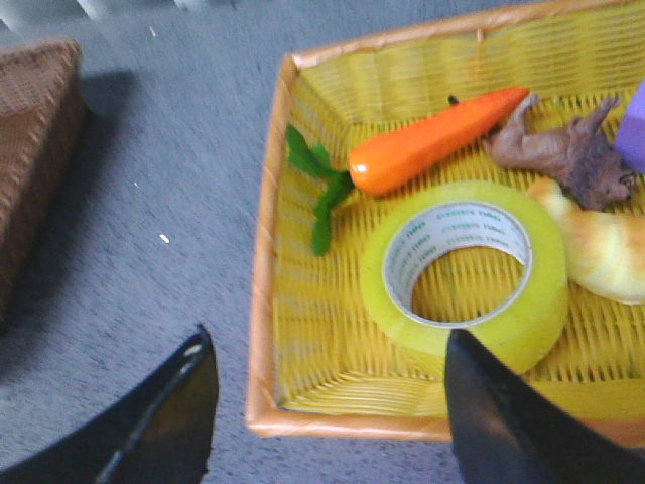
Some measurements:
Measuring the purple block at (630, 136)'s sideways offset from the gripper along the camera's left-to-right axis, is it negative or positive?
(a) negative
(b) positive
Answer: (b) positive
Does a push to the right in the image carry the tape toward or away from the purple block at (630, 136)?
(a) toward
(b) away from
Answer: (a) toward
In the camera image, with column numbers increasing leftward, does the tape have a smaller or larger column number than the gripper?
(a) larger
(b) smaller
Answer: (b) smaller
If you index the photo as a matrix with rows counted from the top, does the tape sit in a later row than the purple block at (630, 136)?
(a) yes
(b) no
Answer: (a) yes
Cropping away the upper part of the picture bit by bit, which of the tape or the purple block at (630, 136) is the last to remain?
(a) the purple block
(b) the tape
Answer: (b) the tape
